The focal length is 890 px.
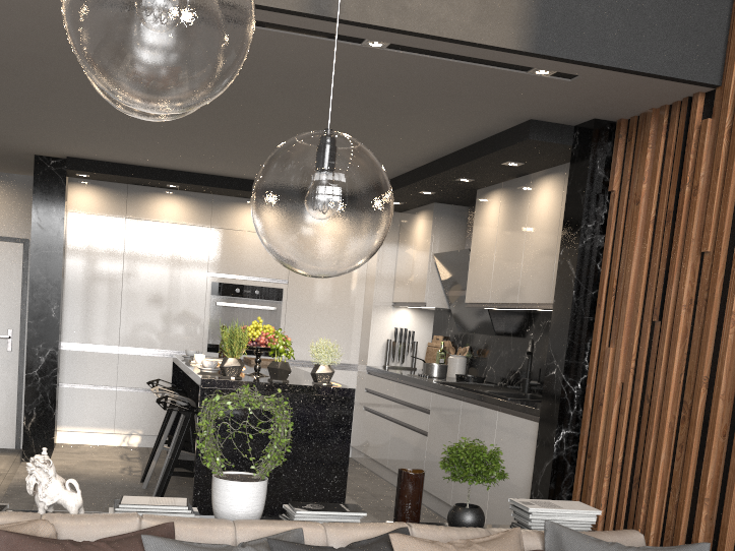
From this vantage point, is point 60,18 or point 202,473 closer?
point 60,18

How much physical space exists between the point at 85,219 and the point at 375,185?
22.3ft

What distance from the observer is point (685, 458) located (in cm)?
379

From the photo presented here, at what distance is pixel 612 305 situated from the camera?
4.56 m

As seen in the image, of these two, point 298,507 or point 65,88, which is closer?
point 298,507

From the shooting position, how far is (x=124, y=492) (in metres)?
5.88

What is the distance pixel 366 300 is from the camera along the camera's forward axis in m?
8.39

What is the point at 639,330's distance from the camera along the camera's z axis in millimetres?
4310

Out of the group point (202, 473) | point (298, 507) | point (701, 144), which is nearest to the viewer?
point (298, 507)

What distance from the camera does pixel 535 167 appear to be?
5596mm

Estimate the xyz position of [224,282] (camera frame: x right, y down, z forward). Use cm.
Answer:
(-129, 6, 811)

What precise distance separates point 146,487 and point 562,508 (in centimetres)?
351

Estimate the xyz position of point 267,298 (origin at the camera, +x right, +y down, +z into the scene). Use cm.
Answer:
(-91, 21, 821)

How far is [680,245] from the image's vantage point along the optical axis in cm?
408

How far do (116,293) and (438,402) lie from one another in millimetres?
3190

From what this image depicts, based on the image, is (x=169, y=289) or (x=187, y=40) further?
(x=169, y=289)

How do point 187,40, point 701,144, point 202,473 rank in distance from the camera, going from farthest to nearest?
point 202,473, point 701,144, point 187,40

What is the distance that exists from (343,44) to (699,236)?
171 centimetres

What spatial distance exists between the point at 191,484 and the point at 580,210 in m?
3.44

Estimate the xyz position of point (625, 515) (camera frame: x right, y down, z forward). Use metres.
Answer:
(1.24, 1.14, 4.18)

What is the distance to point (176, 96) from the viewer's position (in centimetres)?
114

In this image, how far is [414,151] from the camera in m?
5.97

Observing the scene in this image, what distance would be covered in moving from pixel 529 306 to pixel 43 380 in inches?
163
